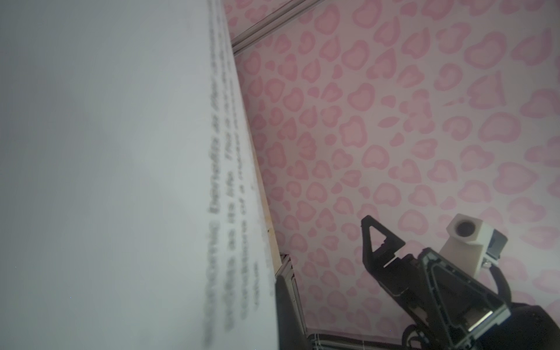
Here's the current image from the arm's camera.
Prompt: Tell me which of the surface at column 263, row 311 and the surface at column 423, row 322 is more distant from the lens.
A) the surface at column 423, row 322
B) the surface at column 263, row 311
Response: A

Prompt: Tell me which of the surface at column 411, row 309 and the surface at column 430, row 241 is more distant from the lens.
A) the surface at column 411, row 309
B) the surface at column 430, row 241
Response: B

Prompt: Tell me which of the surface at column 384, row 116 and the surface at column 472, row 257 is more distant from the lens.
A) the surface at column 472, row 257
B) the surface at column 384, row 116
Response: B

Prompt: Can you tell how far the surface at column 469, row 121 is from the camera?
A) 262 millimeters
B) 480 millimeters
Response: B

Prompt: If I drew a straight line from the surface at column 263, row 311 to the surface at column 411, row 309, how long would it be?
A) 1375 millimeters
B) 261 millimeters
C) 454 millimeters
D) 790 millimeters
Response: B

